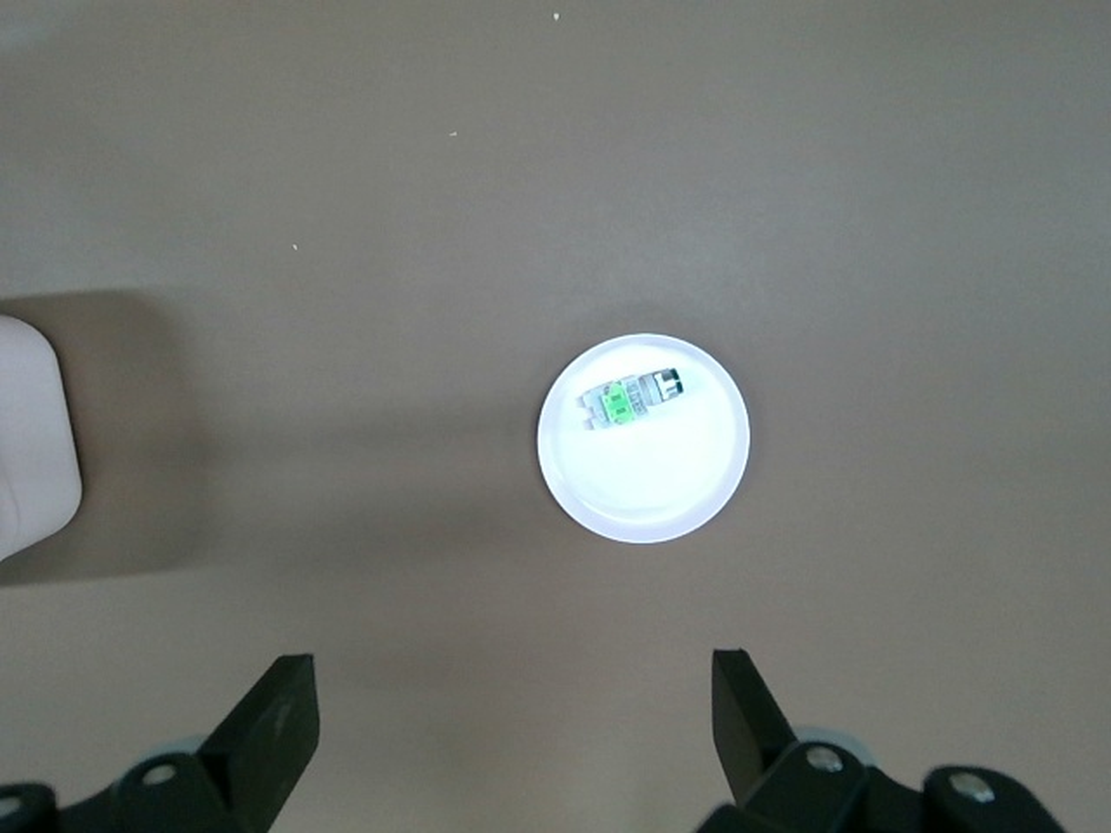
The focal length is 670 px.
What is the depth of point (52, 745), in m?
0.639
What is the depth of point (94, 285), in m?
0.584
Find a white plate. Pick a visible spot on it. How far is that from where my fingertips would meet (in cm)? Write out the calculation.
Where the fingertips would meet: at (515, 663), depth ≈ 16.4 cm
White plate: at (643, 481), depth ≈ 60.6 cm
Ahead = object depth − fingertip depth = 60.6 − 16.4 = 44.2 cm
Right of the fingertips ≈ 8.6 cm
Down from the fingertips ≈ -0.4 cm
Straight-line distance = √(ahead² + right² + down²) = √(44.2² + 8.6² + (-0.4)²) = 45.0 cm
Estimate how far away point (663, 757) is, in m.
0.641
